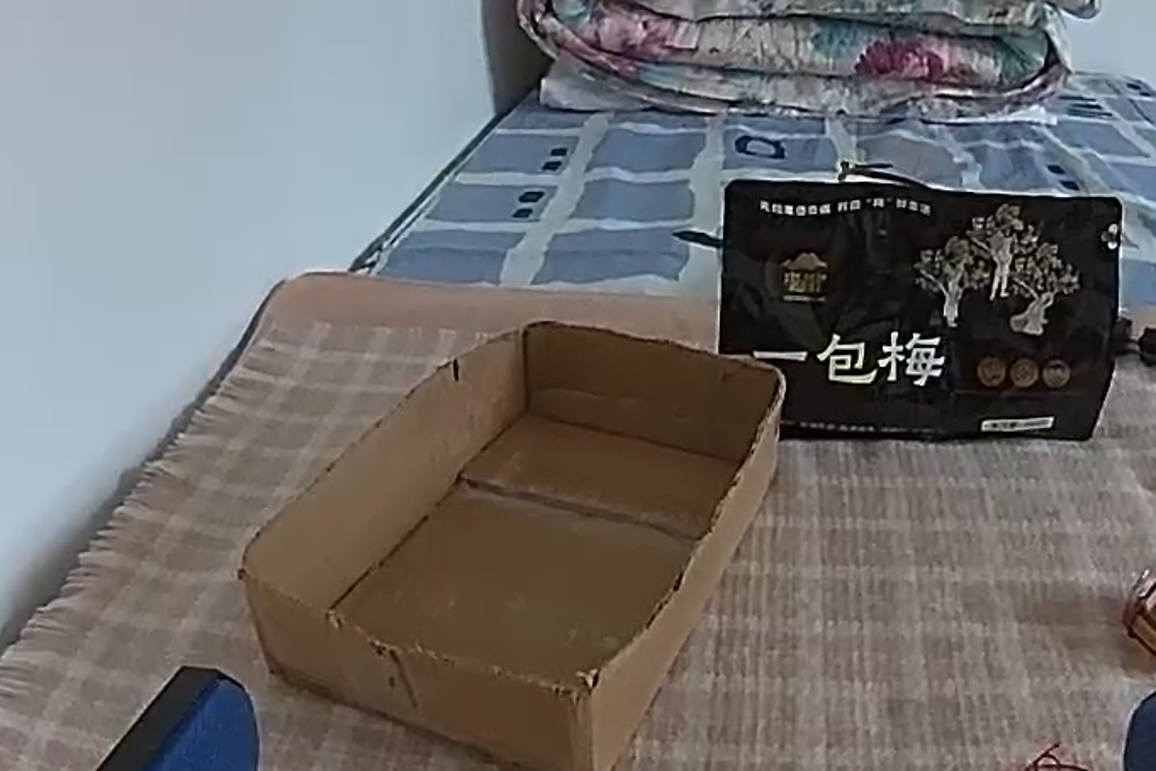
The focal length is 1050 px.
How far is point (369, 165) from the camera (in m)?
0.938
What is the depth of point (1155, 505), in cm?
55.1
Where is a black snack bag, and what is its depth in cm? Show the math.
Position in the image: (934, 315)
Endpoints: (915, 435), (922, 187)
Size in pixels = sqrt((922 - 915)**2 + (435 - 187)**2) = 248 px
True size ~ 14.5 cm
Depth = focal length * true size / size in pixels = 1050 * 14.5 / 248 = 61.4 cm
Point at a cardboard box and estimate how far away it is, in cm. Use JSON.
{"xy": [501, 574], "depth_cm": 49.7}
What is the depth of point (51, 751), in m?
0.379
